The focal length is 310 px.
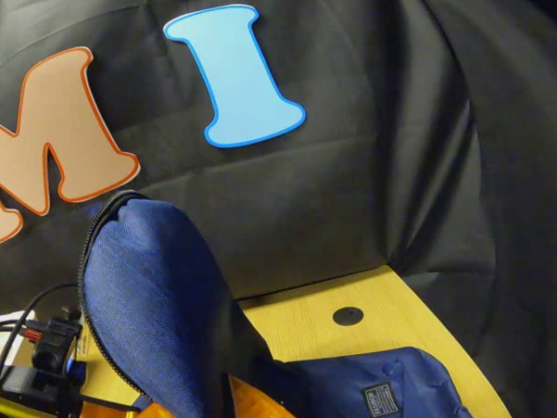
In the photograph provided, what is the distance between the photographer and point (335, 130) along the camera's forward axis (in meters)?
0.588

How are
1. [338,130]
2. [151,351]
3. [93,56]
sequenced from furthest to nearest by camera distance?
[338,130] > [93,56] > [151,351]

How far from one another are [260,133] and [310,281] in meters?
0.366

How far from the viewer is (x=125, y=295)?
91mm

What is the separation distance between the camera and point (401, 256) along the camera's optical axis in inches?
27.93

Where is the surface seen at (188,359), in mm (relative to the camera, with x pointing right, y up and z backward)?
(-29, -56, -87)

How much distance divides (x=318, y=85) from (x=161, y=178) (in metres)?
0.361

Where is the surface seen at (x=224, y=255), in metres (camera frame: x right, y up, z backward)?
(-0.104, -0.101, -0.585)

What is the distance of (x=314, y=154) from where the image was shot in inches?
23.07

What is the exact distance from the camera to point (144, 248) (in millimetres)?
104

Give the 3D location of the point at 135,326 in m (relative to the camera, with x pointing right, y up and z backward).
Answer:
(-0.046, -0.043, -0.086)

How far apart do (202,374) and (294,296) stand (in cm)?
58.2

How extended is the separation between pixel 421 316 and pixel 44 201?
29.47 inches

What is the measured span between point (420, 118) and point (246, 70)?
39.3cm

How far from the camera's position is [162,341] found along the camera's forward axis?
86 mm

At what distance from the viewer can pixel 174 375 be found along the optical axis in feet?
0.262

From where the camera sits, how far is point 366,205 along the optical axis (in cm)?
64.6

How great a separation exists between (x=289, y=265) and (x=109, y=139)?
1.472 ft

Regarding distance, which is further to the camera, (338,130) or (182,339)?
(338,130)

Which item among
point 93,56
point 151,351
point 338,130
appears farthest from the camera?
point 338,130

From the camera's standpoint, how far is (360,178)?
24.66 inches

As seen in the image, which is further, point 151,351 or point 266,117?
point 266,117

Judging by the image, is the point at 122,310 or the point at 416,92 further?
the point at 416,92
